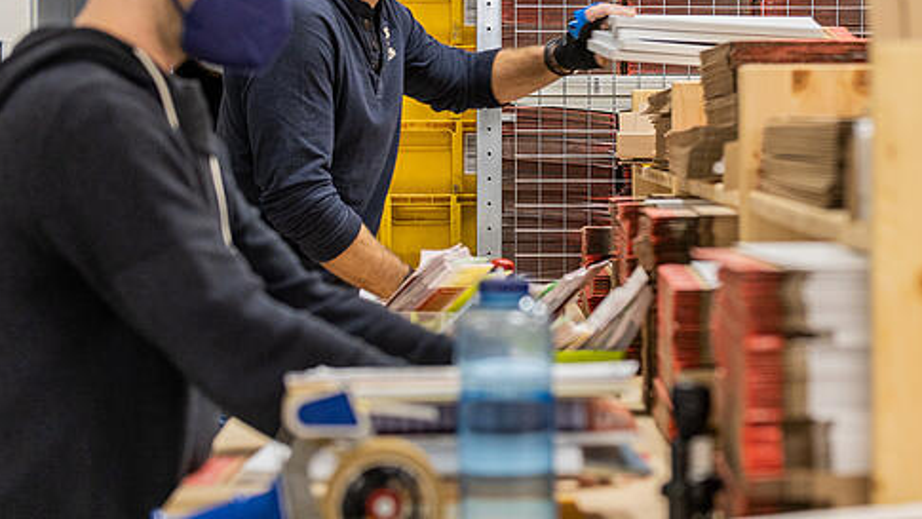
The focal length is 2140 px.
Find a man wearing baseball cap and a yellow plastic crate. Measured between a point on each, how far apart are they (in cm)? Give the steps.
Man wearing baseball cap: at (364, 54), depth ≈ 360.6 cm
Yellow plastic crate: at (422, 225), depth ≈ 486.1 cm
Gap in the image plane ≈ 36.3 cm
Depth gap = 486.1 - 360.6 = 125.5 cm
Total distance = √(gap in the image plane² + depth gap²) = √(36.3² + 125.5²) = 130.6 cm
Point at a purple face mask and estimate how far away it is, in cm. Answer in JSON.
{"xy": [236, 19], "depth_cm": 251.8}
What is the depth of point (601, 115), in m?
4.131
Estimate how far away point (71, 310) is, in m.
2.440
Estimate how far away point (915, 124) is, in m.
2.142
